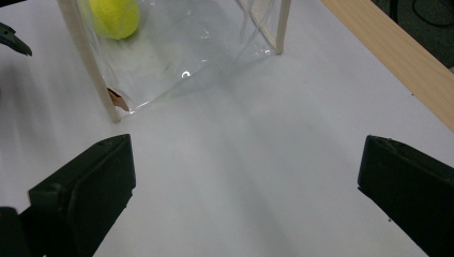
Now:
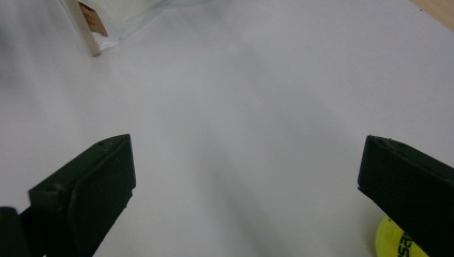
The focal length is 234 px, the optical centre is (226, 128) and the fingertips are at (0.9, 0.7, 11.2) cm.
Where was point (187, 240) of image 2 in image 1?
out of view
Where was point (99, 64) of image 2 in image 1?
[118, 129]
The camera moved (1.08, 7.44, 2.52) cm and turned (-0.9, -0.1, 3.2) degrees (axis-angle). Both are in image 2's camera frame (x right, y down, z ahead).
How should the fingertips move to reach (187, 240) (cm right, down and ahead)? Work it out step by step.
Same point in image 1: out of view, so can't triangulate
Depth by eye ≈ 17.9 cm
Right of the camera = (x - centre x) · depth / focal length = (187 - 226) · 17.9 / 234 = -3.0 cm
Down from the camera = (y - centre y) · depth / focal length = (240 - 128) · 17.9 / 234 = 8.6 cm
Offset = (right, down, depth) - fingertips = (-3.0, 8.6, 17.9) - (0.9, 0.7, 11.2) = (-3.9, 7.9, 6.7) cm
Between the fingers? no
